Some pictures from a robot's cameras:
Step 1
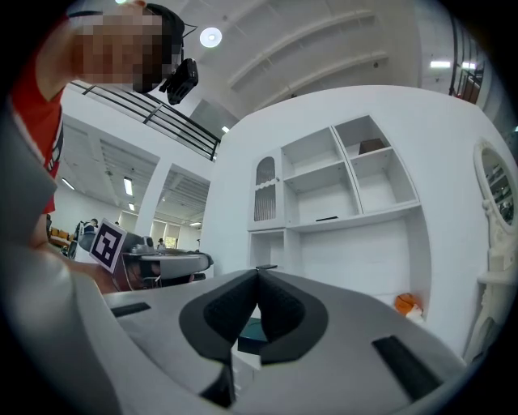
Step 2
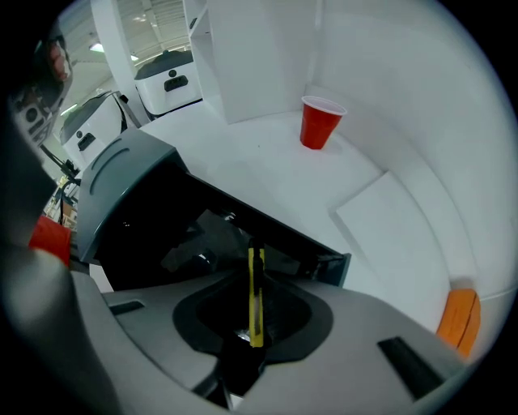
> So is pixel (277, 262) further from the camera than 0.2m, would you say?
no
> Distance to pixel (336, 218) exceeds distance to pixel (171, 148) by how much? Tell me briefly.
Just about 0.04m.
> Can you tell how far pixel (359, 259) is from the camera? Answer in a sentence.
I'd say 0.11m.
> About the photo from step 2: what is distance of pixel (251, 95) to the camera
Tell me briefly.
Looks like 0.21m.
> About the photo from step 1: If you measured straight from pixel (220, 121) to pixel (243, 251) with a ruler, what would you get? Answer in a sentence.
I'd say 3.35m.
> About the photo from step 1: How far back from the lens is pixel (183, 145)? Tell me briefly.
Roughly 1.78m.
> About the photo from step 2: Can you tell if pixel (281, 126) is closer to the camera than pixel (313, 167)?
no
